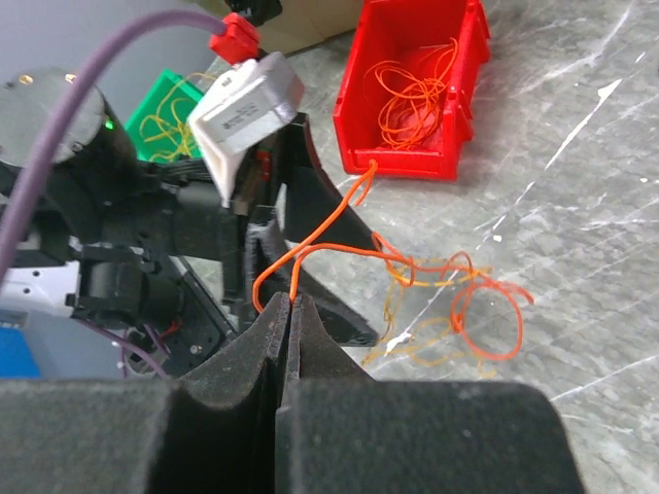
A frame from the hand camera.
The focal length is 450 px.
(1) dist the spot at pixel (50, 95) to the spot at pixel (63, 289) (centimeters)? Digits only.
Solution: 29.0
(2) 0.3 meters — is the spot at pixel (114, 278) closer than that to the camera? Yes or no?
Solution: no
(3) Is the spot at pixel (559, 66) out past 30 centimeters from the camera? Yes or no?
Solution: yes
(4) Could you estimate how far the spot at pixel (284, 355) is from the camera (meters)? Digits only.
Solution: 0.094
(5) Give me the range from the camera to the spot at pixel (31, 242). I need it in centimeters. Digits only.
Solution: 25.2
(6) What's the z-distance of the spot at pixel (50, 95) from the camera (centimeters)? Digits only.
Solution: 19.8
